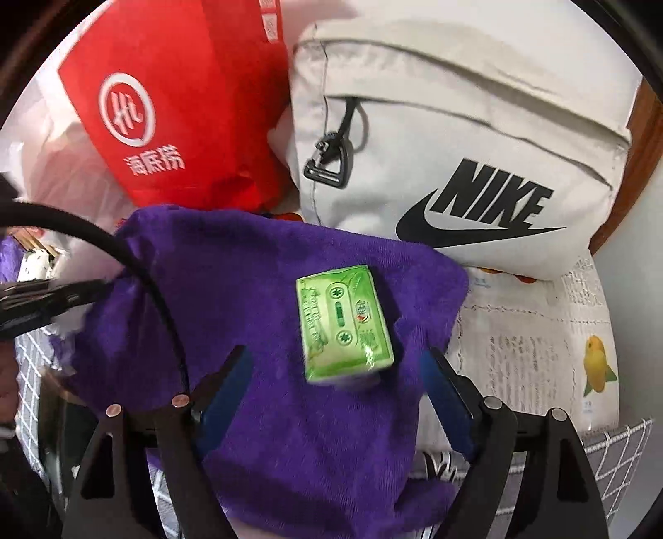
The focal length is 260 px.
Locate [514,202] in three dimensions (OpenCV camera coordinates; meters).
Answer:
(0.123, -0.055, 0.140)

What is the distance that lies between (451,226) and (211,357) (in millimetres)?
203

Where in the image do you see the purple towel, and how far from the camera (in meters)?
[265,331], 0.185 meters

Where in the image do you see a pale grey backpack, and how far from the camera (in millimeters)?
(456, 137), 128 millimeters

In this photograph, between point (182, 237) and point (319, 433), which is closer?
point (319, 433)

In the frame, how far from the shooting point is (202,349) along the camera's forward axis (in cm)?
17.9

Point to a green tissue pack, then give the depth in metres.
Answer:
[343, 324], 0.158 metres

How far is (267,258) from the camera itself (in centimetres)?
21.3

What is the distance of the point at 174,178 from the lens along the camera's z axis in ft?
0.65

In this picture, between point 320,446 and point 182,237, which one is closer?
point 320,446

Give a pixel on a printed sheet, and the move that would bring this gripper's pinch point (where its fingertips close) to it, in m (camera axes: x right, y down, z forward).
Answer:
(534, 353), offset (0.169, 0.025, 0.035)

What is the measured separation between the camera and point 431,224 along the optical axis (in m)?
0.17

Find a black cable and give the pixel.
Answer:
[137,270]

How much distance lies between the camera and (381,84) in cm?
12.2

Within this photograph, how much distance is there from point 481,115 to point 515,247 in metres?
0.10

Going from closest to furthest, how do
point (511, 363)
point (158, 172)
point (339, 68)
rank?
point (339, 68) → point (511, 363) → point (158, 172)

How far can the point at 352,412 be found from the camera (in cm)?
15.1

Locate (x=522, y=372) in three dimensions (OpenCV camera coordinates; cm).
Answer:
(15.1, 7.4, 15.9)

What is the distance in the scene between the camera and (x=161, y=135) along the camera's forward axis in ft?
0.51

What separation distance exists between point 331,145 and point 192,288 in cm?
16.9

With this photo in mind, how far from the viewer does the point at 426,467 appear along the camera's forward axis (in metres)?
0.13

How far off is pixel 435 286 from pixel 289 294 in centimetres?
11.0
